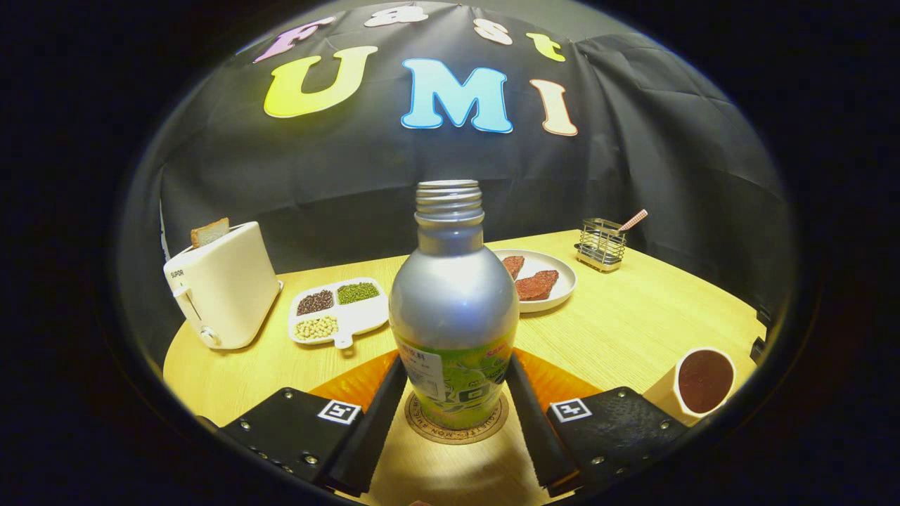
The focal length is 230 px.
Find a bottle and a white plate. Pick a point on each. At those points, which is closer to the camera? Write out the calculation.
Bottle: pixel (454, 299), depth ~ 8.3 cm
White plate: pixel (538, 262), depth ~ 41.7 cm
Depths: 8.3 < 41.7
Closer to the camera: bottle
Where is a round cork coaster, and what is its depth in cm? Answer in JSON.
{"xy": [439, 434], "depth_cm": 12.4}
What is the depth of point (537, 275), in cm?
35.9
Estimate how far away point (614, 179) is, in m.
0.729
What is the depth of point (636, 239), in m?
0.713
